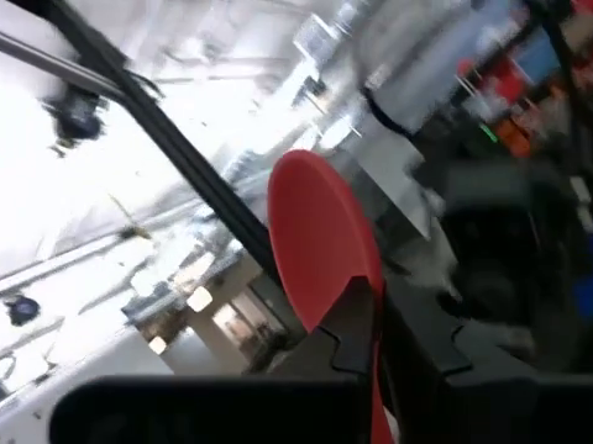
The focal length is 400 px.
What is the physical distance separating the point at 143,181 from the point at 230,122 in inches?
37.38

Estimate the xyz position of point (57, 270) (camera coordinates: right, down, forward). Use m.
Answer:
(-2.013, 0.414, 3.553)

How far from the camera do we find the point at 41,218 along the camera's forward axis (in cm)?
309.9

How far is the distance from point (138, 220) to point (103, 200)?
0.568m

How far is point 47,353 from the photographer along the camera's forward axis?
4238mm

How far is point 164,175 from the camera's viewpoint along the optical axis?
3.717 m

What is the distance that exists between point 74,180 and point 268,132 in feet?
6.078

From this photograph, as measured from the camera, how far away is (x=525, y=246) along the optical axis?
0.625 feet

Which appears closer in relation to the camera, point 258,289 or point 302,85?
point 302,85

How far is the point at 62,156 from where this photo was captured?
282.7 centimetres

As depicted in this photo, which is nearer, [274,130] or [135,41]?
[135,41]

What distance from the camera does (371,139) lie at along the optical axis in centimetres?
463.3

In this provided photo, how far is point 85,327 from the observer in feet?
14.697

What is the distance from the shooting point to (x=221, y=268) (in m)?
5.023

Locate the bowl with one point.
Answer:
(318, 241)

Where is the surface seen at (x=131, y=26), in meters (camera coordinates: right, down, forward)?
(-0.962, -1.150, 2.434)

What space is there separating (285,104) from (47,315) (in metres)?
3.015

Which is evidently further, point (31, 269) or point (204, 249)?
point (204, 249)
